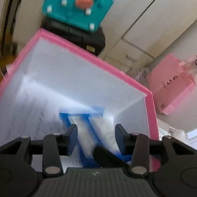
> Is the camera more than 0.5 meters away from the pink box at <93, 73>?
no
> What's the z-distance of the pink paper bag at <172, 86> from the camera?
~0.773 meters
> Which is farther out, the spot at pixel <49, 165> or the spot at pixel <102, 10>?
the spot at pixel <102, 10>
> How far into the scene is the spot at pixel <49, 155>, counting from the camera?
~0.074 meters
